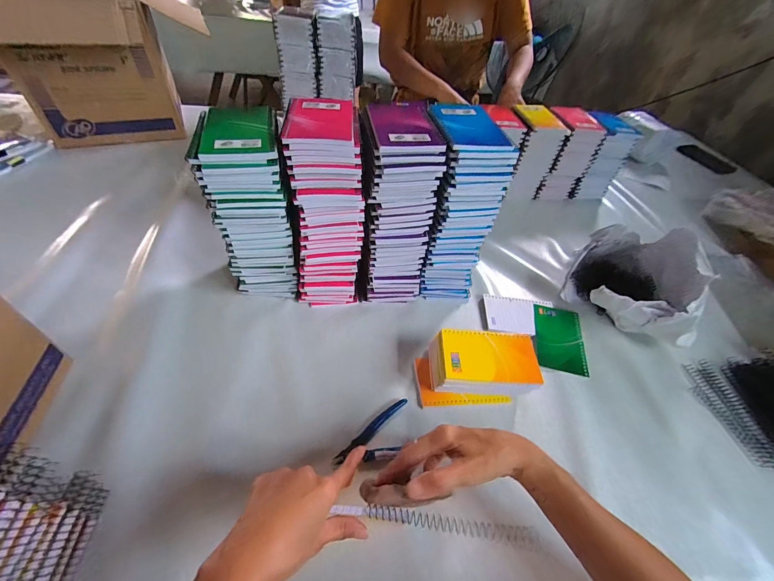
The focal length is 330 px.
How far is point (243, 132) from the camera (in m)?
0.39
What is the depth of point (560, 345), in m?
0.55
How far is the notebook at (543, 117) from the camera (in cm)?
75.9
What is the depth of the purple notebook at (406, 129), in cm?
42.3
